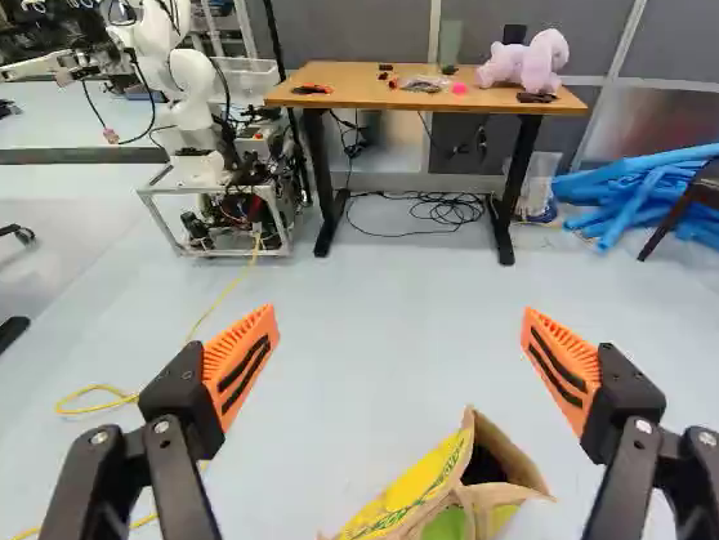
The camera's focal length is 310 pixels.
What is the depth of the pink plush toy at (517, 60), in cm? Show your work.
Physical span ≈ 26.6 cm
Opposite edges: (490, 60), (567, 60)
Apparent span = 567 − 490 = 77 px
Distance = focal length × physical span / apparent span = 310 × 26.6 / 77 = 107.1 cm
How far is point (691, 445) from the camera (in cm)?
9.7
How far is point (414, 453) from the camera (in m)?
0.878
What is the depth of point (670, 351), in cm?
112.6
